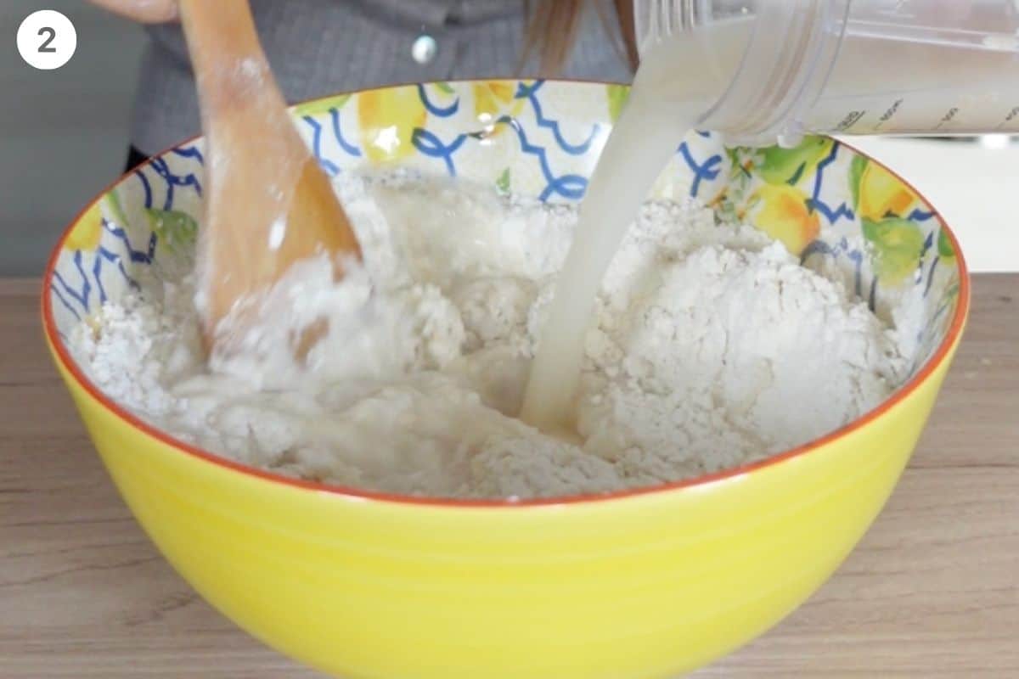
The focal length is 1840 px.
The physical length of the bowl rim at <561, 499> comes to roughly 25.0 cm.
